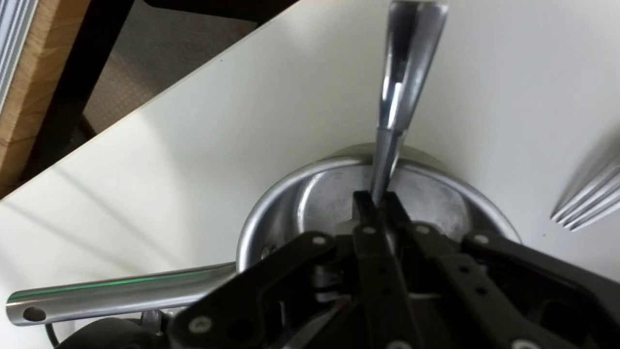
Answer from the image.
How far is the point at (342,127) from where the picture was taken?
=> Approx. 25.1 cm.
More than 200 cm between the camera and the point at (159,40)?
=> Nope.
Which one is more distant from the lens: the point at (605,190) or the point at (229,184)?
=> The point at (229,184).
